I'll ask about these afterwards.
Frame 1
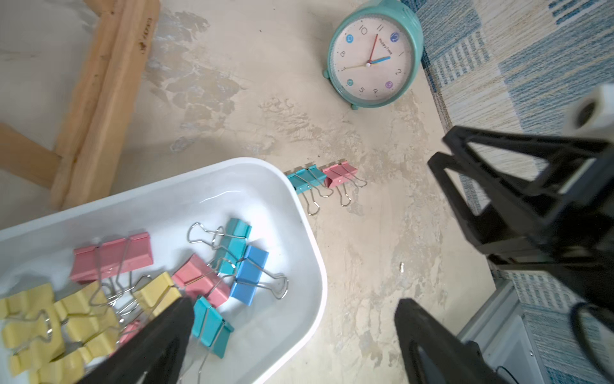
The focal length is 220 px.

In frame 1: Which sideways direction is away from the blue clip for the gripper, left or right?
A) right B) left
A)
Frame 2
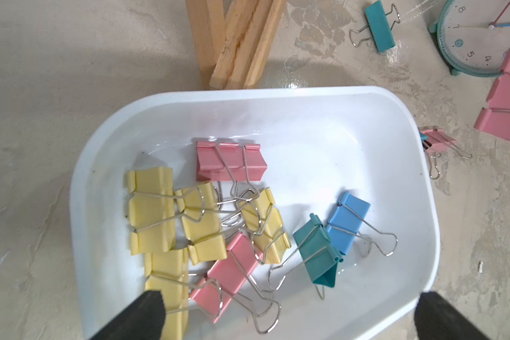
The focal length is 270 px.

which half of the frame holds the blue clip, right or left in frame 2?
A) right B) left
A)
